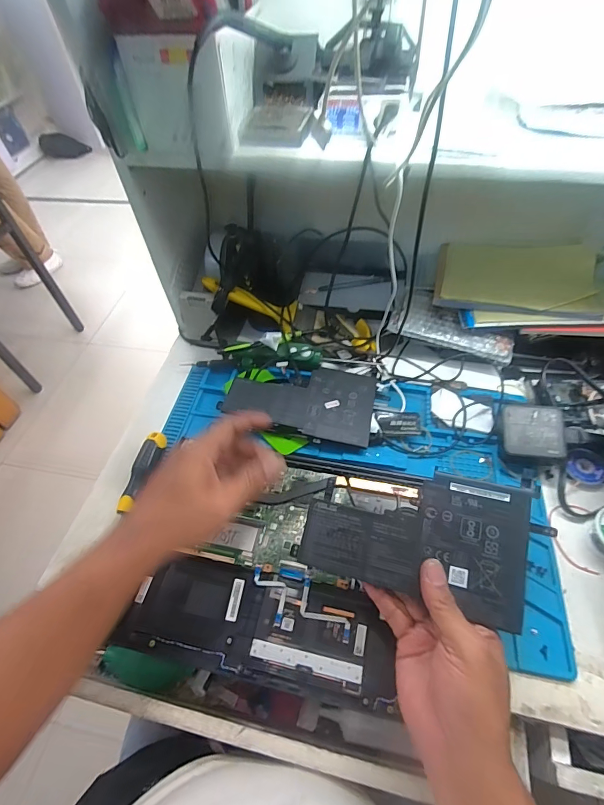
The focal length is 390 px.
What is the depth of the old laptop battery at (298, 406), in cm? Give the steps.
Edges: (232, 384), (372, 414)
Actual span: about 19.2 cm
Apparent span = sqrt((372 - 232)^2 + (414 - 384)^2) = 143 px
Distance = focal length * actual span / apparent span = 390 * 19.2 / 143 = 52.4 cm
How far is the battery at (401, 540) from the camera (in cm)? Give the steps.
Edges: (304, 524), (526, 566)
Actual span: about 20.3 cm
Apparent span = sqrt((526 - 304)^2 + (566 - 524)^2) = 226 px
Distance = focal length * actual span / apparent span = 390 * 20.3 / 226 = 35.0 cm
